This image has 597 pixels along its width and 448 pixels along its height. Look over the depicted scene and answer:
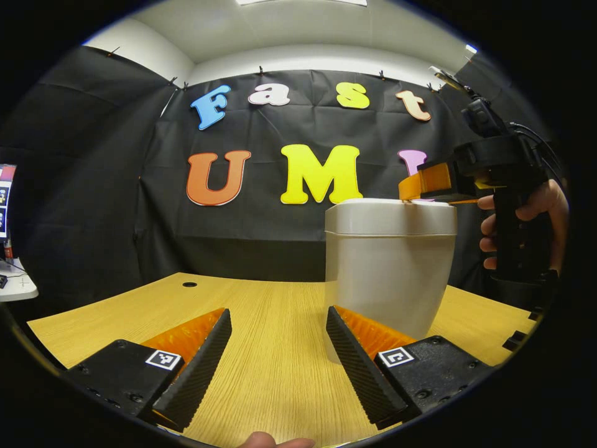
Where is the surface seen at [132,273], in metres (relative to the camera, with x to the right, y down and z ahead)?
(-0.728, 0.247, 0.627)

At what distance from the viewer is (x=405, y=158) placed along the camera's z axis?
83.0 centimetres

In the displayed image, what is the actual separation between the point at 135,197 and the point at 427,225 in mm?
1009

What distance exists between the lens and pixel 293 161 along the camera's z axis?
818mm

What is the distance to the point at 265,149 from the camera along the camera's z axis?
82.9 cm

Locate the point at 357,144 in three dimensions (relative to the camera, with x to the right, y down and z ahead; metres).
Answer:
(0.290, -0.435, 0.861)

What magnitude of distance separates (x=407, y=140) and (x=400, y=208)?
0.89m

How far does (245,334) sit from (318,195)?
0.64 metres

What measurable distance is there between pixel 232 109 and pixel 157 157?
0.48 meters

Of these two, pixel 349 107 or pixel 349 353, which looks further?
pixel 349 107

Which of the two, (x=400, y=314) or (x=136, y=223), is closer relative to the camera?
(x=400, y=314)

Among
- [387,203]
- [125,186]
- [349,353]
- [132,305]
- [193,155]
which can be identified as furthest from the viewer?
[193,155]

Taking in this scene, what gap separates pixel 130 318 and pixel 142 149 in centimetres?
85.3

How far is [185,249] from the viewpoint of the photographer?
73.4 centimetres

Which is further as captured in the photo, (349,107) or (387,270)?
(349,107)

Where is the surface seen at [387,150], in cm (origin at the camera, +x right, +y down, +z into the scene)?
(45.2, -41.6, 86.2)

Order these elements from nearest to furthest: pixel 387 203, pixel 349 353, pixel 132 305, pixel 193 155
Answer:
1. pixel 349 353
2. pixel 387 203
3. pixel 132 305
4. pixel 193 155

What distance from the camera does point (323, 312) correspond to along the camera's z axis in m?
0.46

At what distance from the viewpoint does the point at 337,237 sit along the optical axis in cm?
25.4

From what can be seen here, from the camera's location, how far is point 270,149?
0.83m

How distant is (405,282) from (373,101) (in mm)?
1150

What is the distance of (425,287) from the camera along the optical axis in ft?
0.72

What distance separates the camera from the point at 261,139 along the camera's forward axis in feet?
2.74
